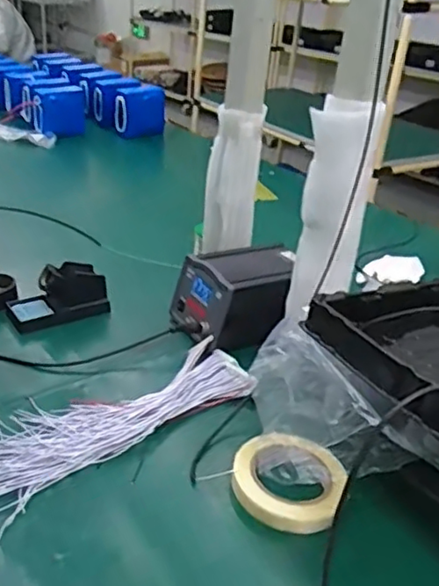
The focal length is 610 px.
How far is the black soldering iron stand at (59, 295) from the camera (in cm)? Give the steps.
Endpoints: (5, 307), (106, 281)
Real span ≈ 16.0 cm
Apparent span = √((106 - 5)² + (307 - 281)²) = 104 px
Depth = focal length · real span / apparent span = 610 · 16.0 / 104 = 93.8 cm
